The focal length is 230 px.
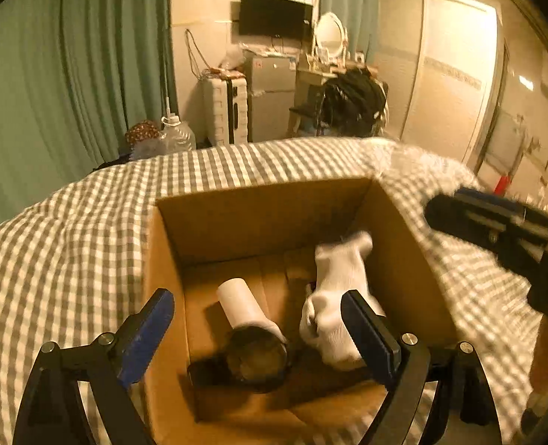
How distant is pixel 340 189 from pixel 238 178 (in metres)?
0.175

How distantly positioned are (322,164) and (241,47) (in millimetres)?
1910

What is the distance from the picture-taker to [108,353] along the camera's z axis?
5.5 cm

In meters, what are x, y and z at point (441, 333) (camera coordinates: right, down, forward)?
(0.141, 0.089, 0.136)

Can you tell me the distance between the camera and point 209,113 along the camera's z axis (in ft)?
5.294

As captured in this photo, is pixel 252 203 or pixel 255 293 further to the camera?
pixel 255 293

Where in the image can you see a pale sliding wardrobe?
(444, 78)

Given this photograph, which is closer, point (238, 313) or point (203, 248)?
point (238, 313)

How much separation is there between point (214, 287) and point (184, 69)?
200.1cm

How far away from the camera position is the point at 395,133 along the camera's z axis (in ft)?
7.651

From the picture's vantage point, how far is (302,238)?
26.7 cm

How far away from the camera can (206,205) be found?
191mm

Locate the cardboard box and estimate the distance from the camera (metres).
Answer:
(265, 212), 0.218 metres

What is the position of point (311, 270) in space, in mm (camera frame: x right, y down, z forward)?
(45, 57, 267)

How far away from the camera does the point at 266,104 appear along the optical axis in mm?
1683

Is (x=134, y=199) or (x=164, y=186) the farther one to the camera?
(x=164, y=186)

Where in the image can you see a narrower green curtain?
(347, 3)

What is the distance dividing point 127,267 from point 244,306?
0.141 m

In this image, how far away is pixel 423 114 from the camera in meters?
1.882

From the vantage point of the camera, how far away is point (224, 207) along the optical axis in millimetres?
199
